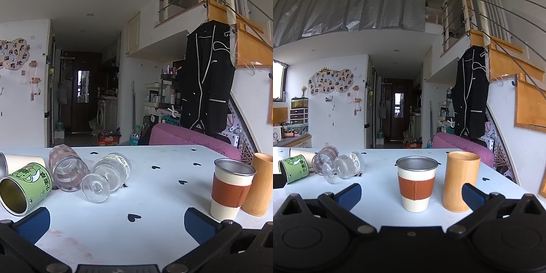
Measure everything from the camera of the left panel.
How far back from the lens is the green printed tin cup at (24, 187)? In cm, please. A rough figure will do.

28 cm

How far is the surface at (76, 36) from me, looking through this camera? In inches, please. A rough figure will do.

121 in

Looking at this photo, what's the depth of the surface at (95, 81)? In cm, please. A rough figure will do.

455 cm

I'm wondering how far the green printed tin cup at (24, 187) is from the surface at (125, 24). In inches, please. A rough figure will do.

110 in

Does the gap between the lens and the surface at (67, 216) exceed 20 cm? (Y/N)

Y

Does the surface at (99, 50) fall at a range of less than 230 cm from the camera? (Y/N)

N

